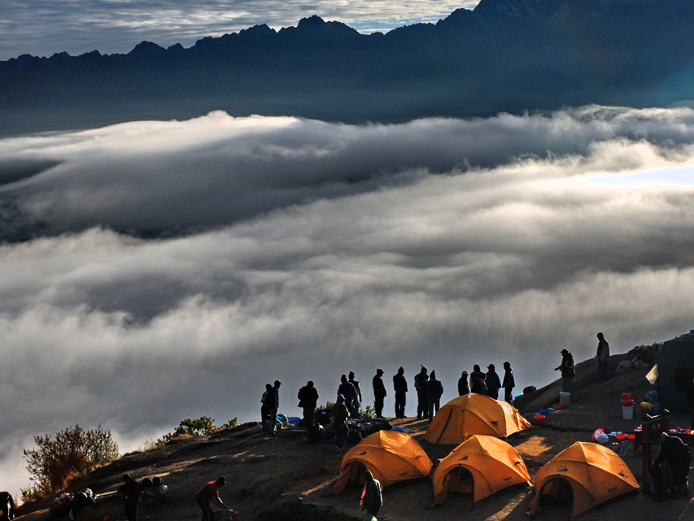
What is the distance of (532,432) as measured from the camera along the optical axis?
2435 cm

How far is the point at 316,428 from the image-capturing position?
25.2 m

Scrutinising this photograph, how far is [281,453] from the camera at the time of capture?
81.8 feet

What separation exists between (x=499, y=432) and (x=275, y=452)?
8.47 m

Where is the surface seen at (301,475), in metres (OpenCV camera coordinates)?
(-1.55, 7.35, 22.56)

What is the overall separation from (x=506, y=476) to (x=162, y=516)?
37.5ft

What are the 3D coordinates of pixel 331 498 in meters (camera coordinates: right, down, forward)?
(-0.47, 7.30, 20.26)

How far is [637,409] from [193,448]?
1849 centimetres

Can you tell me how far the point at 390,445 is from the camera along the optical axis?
21047 mm

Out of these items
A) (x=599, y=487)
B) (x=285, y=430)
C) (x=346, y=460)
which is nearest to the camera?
(x=599, y=487)

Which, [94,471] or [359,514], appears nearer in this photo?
[359,514]

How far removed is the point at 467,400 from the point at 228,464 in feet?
30.5

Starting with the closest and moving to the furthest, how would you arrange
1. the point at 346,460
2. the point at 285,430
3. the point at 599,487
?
the point at 599,487 < the point at 346,460 < the point at 285,430

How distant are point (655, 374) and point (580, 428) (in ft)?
13.2

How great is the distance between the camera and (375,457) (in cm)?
2064

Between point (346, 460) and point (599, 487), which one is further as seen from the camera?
point (346, 460)

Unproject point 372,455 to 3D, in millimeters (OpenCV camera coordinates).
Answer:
(789, 6094, 20672)

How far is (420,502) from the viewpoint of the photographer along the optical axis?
19.3m

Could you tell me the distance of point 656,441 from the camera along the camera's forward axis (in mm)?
17520

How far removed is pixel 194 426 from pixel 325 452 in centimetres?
1725

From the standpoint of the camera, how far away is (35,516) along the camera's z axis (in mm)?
23383

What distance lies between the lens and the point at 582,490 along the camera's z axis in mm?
17534

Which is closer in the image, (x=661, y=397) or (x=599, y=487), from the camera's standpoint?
(x=599, y=487)
